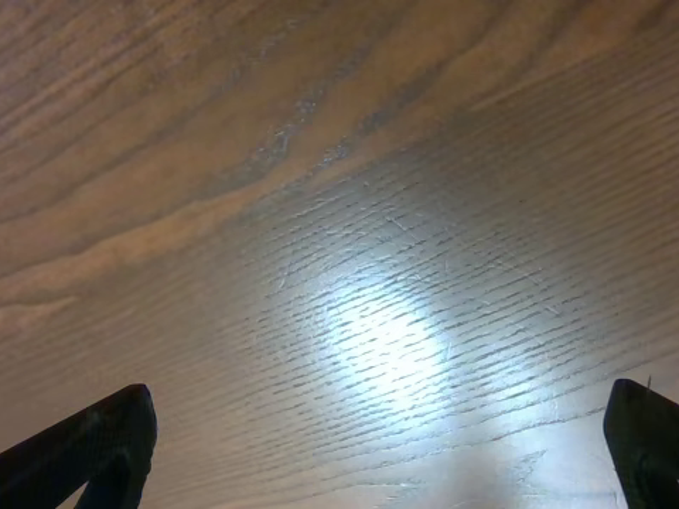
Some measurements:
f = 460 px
[request] Range to the spot at pixel 72,119 in centimetres? A rough figure will do. Tell me briefly.
[reply] It's about 21 centimeters away.
[request] Which of these is closer to the viewer: the spot at pixel 423,484 or the spot at pixel 112,127? Tell me briefly.
[reply] The spot at pixel 112,127 is nearer.
[request] what's the real distance the spot at pixel 592,242 to the spot at pixel 310,372
I need it in centimetres. A rough figure will do. Tell me briefly.
[reply] 15 centimeters or so.
[request] From where this photo was taken, how far away is the spot at pixel 590,195 in centimetres? A rough figure will do. Tell me briefly.
[reply] Roughly 19 centimeters.
